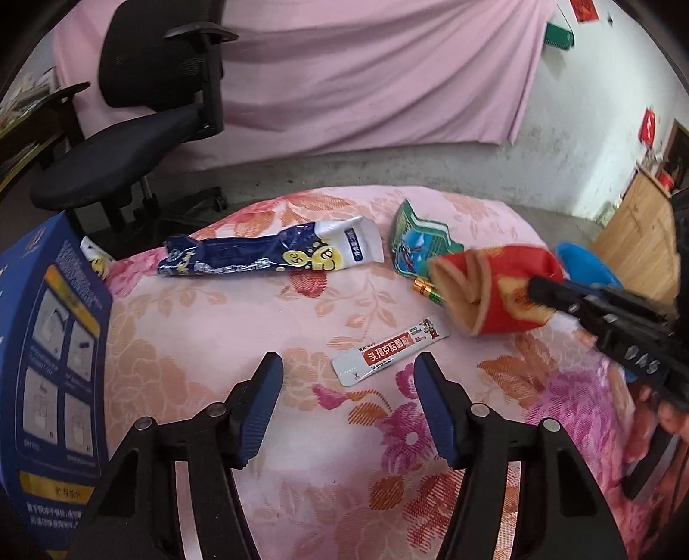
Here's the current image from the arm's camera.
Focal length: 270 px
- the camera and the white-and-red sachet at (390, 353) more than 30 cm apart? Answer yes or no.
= no
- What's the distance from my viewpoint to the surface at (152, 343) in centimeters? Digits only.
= 10.6
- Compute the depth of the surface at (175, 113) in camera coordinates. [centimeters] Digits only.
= 37.2
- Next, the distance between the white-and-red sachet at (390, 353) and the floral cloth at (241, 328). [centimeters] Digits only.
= 7.5
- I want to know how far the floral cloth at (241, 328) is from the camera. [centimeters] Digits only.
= 12.3
